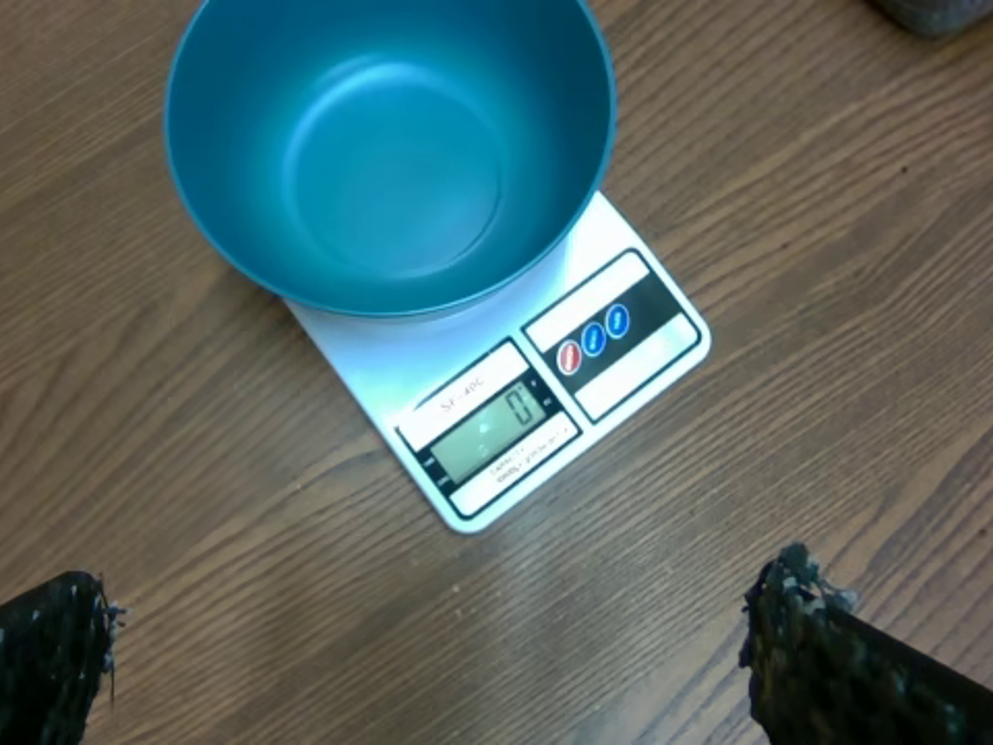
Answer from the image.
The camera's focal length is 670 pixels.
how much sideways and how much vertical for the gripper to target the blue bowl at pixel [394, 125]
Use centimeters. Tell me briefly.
Shift it 1.9 centimeters to the left and 3.8 centimeters up.
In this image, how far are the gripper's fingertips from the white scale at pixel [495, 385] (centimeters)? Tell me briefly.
Approximately 21.6 centimeters.
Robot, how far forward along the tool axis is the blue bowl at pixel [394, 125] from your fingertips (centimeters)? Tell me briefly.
26.1 centimeters forward.
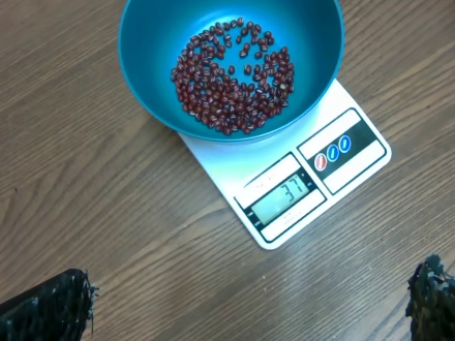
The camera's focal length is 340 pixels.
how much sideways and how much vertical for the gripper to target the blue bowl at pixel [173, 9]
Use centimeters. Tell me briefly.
Shift it 7.0 centimeters to the left and 6.9 centimeters up.
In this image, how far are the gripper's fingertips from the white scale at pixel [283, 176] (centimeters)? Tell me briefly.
Approximately 21.6 centimeters.
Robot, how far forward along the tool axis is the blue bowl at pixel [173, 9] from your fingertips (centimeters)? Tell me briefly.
25.0 centimeters forward.
